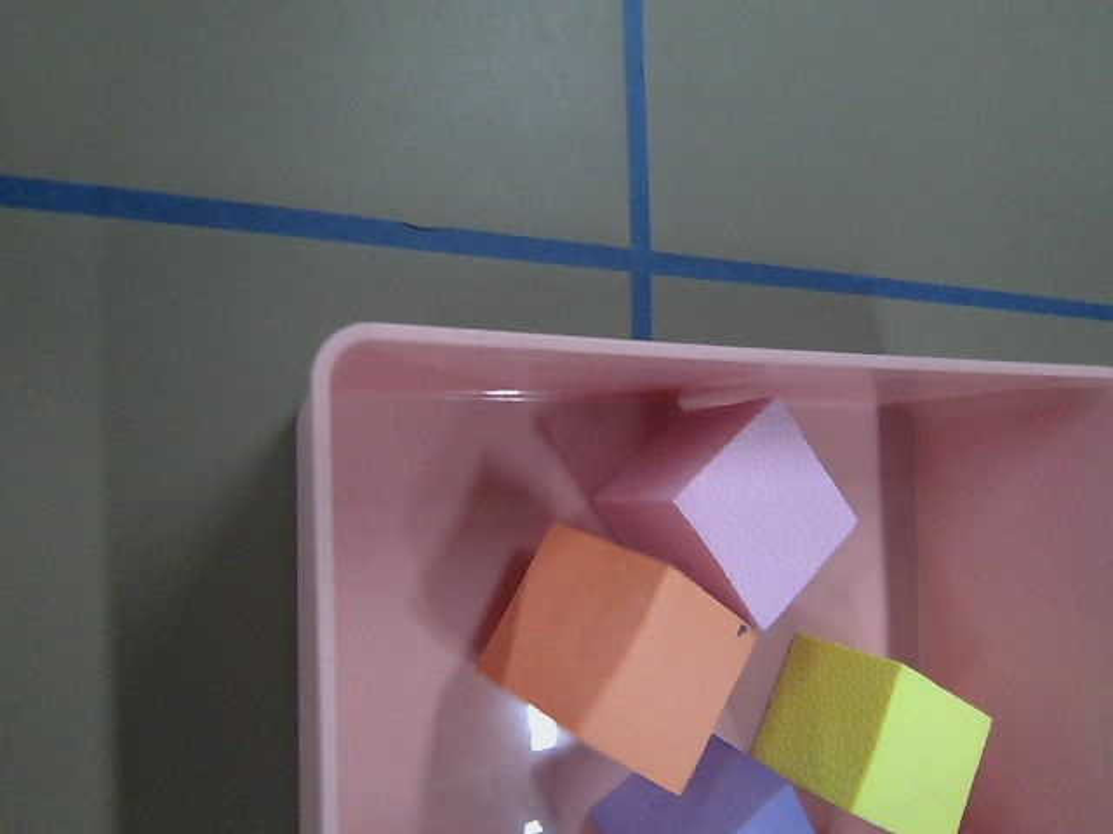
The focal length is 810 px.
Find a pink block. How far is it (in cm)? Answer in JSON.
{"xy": [739, 504], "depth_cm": 28.3}
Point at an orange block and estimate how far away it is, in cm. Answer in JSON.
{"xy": [618, 661], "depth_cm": 26.6}
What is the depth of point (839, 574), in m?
0.39
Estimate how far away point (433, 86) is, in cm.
31.5
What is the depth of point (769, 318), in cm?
38.0
